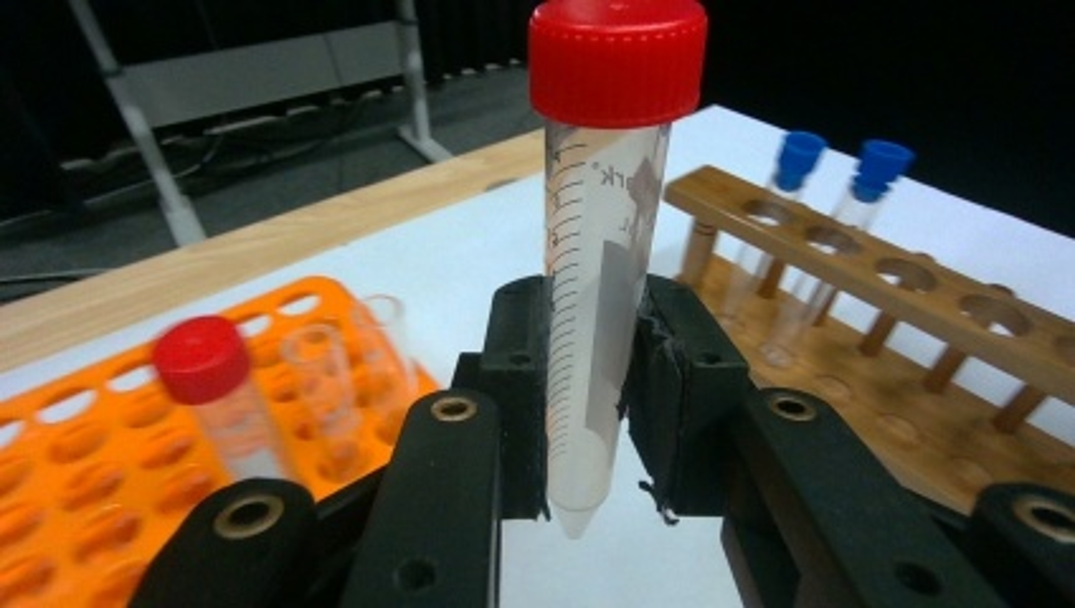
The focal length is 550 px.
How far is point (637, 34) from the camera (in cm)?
5.7
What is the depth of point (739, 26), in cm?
110.3
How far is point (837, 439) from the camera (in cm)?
6.4
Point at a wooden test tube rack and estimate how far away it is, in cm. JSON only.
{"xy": [954, 442], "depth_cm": 23.8}
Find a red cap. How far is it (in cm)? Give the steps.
Pixel: (617, 51)
Edge pixels: (531, 64), (701, 64)
Span in the image = 701 − 531 = 170 px
Actual span ≈ 1.9 cm
Depth = focal length × actual span ÷ span in the image = 550 × 1.9 ÷ 170 = 6.1 cm
